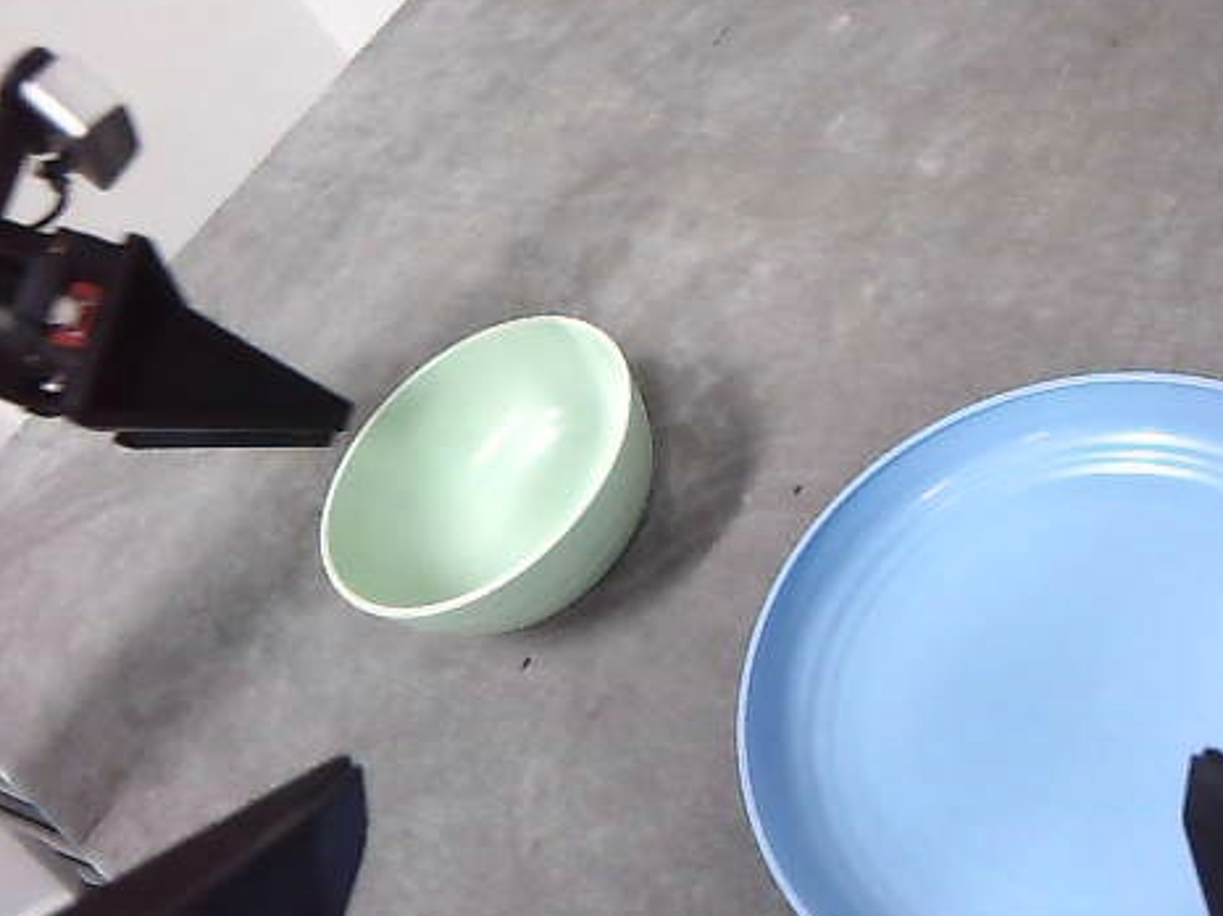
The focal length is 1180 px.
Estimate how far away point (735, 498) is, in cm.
45.3
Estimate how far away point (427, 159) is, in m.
0.714
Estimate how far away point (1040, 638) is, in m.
0.361
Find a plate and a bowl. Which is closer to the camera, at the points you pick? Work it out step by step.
Plate: pixel (1113, 701), depth ≈ 34.1 cm
Bowl: pixel (485, 472), depth ≈ 51.1 cm
Compare the depths: 34.1 < 51.1
Closer to the camera: plate
